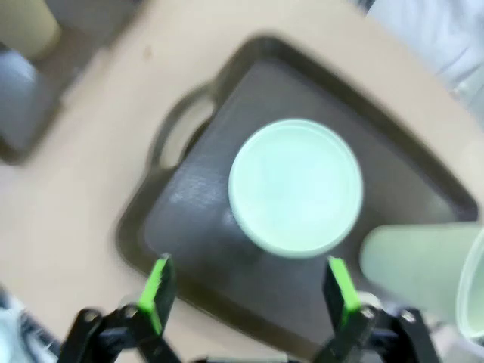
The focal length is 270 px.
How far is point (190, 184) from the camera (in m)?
0.267
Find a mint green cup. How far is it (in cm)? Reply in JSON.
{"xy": [423, 265], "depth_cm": 17.1}
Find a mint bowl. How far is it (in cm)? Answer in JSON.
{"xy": [295, 187], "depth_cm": 24.7}
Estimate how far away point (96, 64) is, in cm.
26.4
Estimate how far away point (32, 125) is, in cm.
24.8
